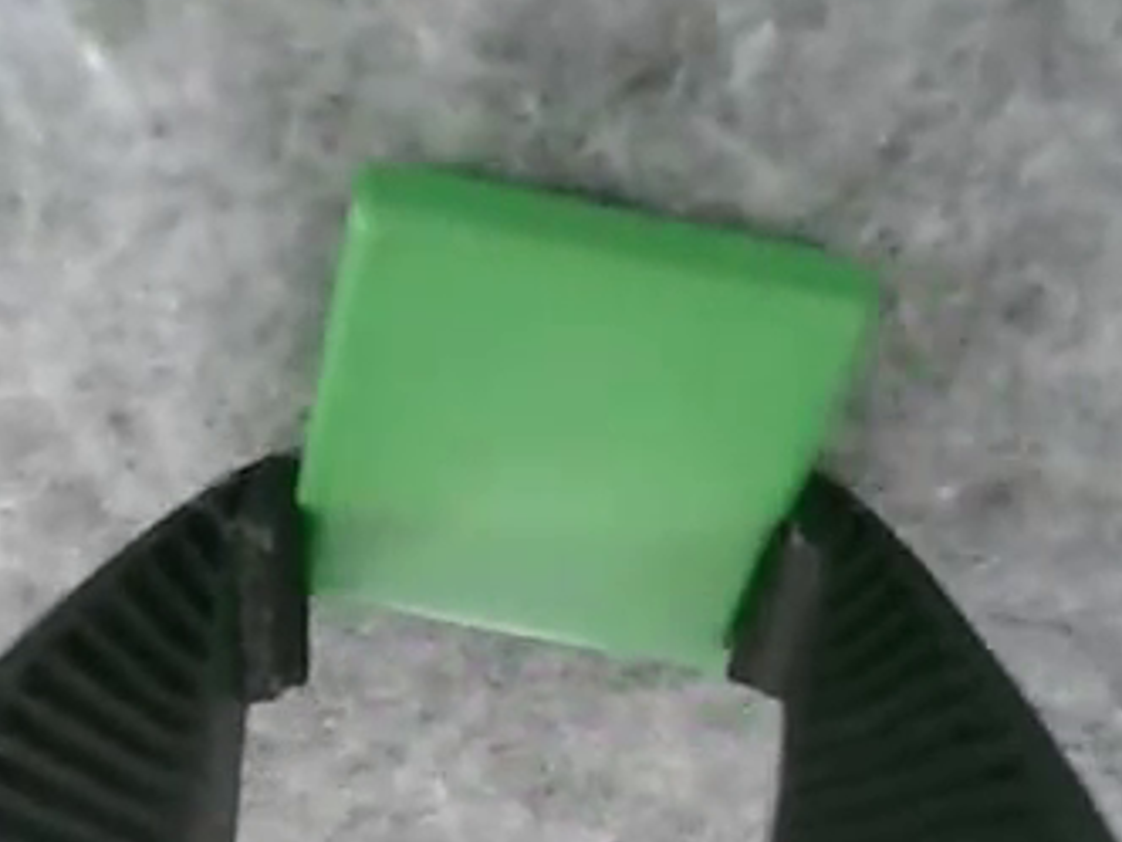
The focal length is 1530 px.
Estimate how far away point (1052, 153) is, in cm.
10.0
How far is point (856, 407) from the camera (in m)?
0.112
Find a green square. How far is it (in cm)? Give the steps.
Pixel: (579, 404)
Opposite edges: (324, 370), (807, 470)
Size in pixels = √((807 − 324)² + (470 − 370)²) = 493 px
Real size ≈ 3.5 cm
Distance from the camera = focal length × real size / size in pixels = 1530 × 3.5 / 493 = 10.9 cm
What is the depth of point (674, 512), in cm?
11.4
